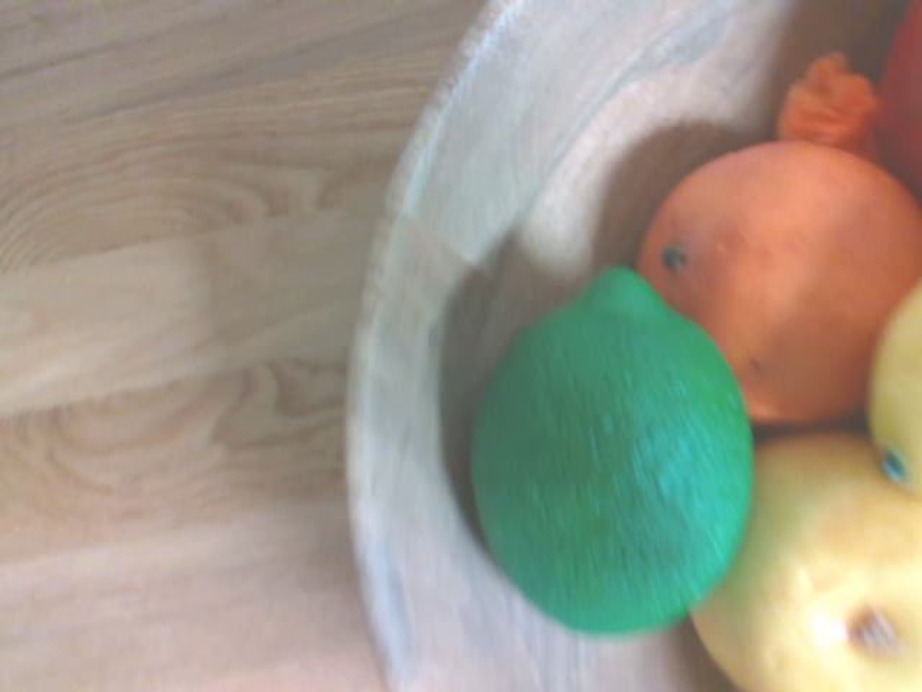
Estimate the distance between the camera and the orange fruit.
I'd estimate 21.2 cm.
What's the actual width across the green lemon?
7.1 cm wide.
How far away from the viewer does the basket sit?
About 20.3 cm from the camera.
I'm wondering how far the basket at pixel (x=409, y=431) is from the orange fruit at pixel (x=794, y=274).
It's about 10.0 cm.
